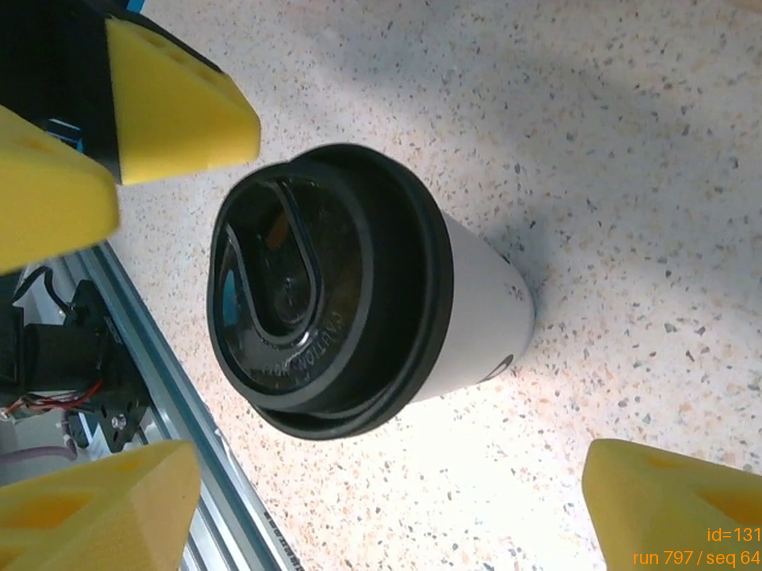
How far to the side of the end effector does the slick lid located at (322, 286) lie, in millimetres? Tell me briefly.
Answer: I'd say 17 millimetres left.
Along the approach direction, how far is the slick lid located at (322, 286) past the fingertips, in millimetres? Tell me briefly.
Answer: That'd be 40 millimetres.
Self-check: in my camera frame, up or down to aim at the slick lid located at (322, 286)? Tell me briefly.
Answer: Shift up, then it points at the slick lid located at (322, 286).
